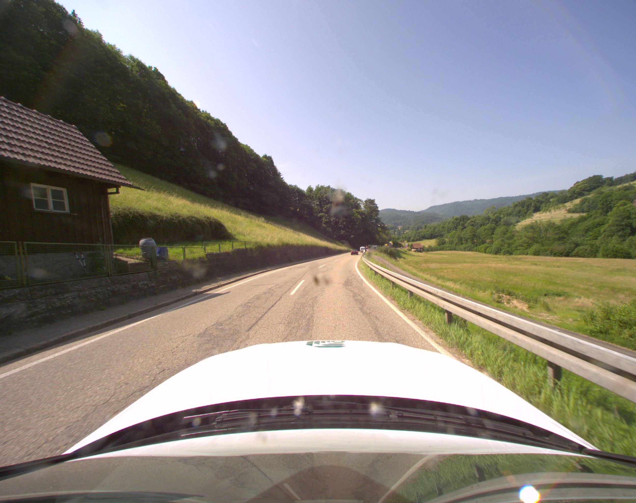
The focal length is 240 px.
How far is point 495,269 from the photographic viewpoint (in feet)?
208

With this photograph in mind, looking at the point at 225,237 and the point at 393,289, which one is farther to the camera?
the point at 225,237

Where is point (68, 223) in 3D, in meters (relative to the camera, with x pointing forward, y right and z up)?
(7.56, -8.05, 0.83)

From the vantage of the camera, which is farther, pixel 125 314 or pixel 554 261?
pixel 554 261

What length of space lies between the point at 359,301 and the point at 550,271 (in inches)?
2809

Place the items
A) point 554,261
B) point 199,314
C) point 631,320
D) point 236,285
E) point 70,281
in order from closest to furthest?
point 199,314 < point 70,281 < point 236,285 < point 631,320 < point 554,261

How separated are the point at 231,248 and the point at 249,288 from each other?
7.70m

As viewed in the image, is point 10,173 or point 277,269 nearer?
point 10,173

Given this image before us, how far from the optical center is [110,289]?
672cm

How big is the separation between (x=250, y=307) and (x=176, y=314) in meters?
1.84

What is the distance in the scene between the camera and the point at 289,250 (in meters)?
30.7

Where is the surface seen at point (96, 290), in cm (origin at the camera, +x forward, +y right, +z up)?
(634, -602, -107)

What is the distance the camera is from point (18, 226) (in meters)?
6.42

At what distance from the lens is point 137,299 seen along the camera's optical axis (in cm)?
764

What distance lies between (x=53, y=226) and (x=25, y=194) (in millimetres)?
991

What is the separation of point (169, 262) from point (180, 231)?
8733 millimetres

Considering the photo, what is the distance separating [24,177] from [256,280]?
8749mm

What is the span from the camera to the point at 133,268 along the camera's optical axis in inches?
309

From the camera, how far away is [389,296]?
24.9 ft

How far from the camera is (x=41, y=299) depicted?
5059 millimetres

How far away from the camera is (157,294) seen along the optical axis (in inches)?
333

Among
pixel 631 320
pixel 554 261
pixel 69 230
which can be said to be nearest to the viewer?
pixel 69 230

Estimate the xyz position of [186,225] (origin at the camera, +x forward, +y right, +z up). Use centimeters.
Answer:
(1699, -970, 176)
